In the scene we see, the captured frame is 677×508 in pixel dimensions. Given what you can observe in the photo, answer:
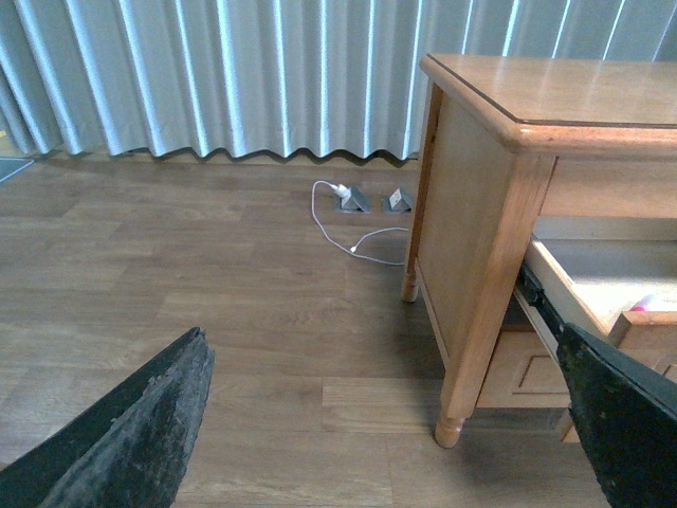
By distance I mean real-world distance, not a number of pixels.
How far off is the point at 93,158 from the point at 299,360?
141.5cm

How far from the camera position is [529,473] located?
62.8 centimetres

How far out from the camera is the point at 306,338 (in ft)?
2.88

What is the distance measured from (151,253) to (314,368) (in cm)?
60.0

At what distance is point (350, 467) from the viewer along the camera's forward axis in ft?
2.10

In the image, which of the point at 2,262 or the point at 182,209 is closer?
the point at 2,262

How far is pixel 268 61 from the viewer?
4.920 ft

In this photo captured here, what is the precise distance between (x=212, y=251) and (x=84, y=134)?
37.97 inches

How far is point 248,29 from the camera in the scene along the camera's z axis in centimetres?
143.9

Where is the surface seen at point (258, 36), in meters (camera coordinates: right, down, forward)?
(-0.276, -0.775, 1.453)

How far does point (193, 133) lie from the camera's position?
64.54 inches

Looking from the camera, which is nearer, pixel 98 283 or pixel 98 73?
pixel 98 283

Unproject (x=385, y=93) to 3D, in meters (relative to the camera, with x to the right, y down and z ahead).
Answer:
(0.178, -0.625, 1.581)

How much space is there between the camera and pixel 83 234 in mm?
1204

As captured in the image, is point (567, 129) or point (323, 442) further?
point (323, 442)

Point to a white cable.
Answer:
[352, 250]

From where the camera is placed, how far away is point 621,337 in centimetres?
30.5

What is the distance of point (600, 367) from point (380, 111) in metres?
1.65
